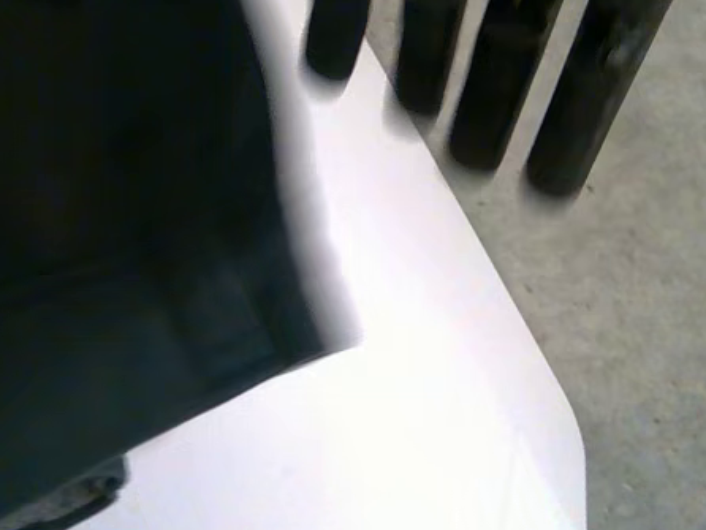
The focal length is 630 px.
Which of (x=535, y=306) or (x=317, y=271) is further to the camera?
(x=535, y=306)

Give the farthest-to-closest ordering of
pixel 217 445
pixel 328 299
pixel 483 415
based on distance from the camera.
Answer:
pixel 483 415, pixel 328 299, pixel 217 445

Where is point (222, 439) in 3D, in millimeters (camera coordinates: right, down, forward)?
(-44, 59, 212)

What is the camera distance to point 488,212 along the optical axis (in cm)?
59.5

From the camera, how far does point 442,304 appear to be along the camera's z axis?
441 mm

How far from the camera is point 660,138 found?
20.72 inches

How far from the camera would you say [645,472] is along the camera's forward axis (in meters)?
0.64

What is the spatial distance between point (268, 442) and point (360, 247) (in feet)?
0.52

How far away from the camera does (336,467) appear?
0.26m

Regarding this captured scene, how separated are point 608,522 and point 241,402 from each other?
588 mm

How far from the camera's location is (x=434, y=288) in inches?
17.42

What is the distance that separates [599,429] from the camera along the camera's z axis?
0.64 m

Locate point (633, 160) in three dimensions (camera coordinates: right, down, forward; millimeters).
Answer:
(242, -90, 540)

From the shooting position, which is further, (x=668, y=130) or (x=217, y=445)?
(x=668, y=130)

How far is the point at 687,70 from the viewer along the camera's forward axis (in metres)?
0.50

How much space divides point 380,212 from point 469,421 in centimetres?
14.5

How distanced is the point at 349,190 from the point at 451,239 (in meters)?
0.17

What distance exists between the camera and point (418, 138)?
577 millimetres

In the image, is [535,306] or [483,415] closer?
[483,415]

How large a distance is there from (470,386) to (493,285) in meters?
0.17

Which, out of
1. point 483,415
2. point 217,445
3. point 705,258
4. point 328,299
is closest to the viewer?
point 217,445

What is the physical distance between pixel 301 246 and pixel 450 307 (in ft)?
0.59

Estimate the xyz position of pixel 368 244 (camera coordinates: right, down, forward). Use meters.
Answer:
(0.009, -0.013, 0.377)
